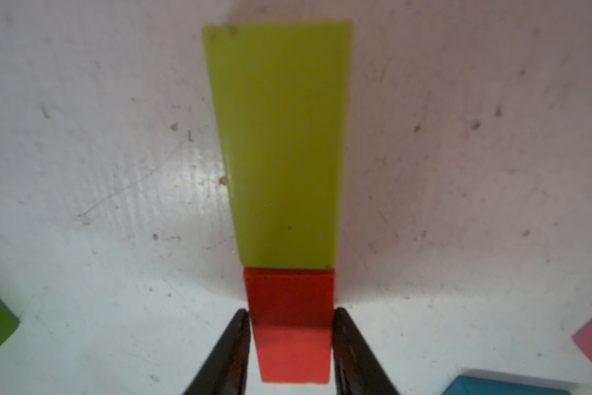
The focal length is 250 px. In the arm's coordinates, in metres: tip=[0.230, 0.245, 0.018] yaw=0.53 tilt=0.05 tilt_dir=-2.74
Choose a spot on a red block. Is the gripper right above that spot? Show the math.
Red block: at (292, 355)
Where the gripper would land: (296, 322)
Offset right in the image ≈ -0.001 m
Offset up in the image ≈ -0.012 m
Image right, in the arm's axes = (cos(yaw), sin(yaw)) = (cos(0.53), sin(0.53)) = (0.863, 0.506)
Image up, in the arm's axes = (-sin(yaw), cos(yaw)) = (-0.506, 0.863)
Move = offset right × image right + offset up × image up = -0.001 × (0.863, 0.506) + (-0.012) × (-0.506, 0.863) = (0.005, -0.011) m
New position = tip + move = (0.230, 0.245) + (0.005, -0.011) = (0.235, 0.234) m
Length of the move = √(0.005² + (-0.011)²) = 0.012 m
Lined up (within 0.02 m)? 0.012 < 0.02, so yes
